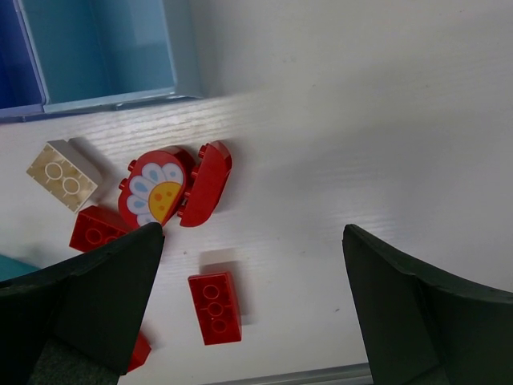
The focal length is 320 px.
If a level laser beam moves downward across the image from its top, which of the cream brick @ (63,174) or the flat red brick @ (215,307) does it cross first?
Options: the cream brick | the flat red brick
=> the cream brick
Sweeping upward from the bottom border of the picture, would the cream brick @ (63,174) be reached after the flat red brick @ (215,307)?
Options: no | yes
=> yes
Suppose the cream brick @ (63,174) and the flat red brick @ (215,307) swapped spots. In the image, which side of the flat red brick @ (215,307) would the cream brick @ (63,174) then be on: right or left?
Options: left | right
=> right
Suppose another picture is butted against this photo's left edge. Is the cream brick @ (63,174) nearer that shared border than the opposite edge?
Options: no | yes
=> yes
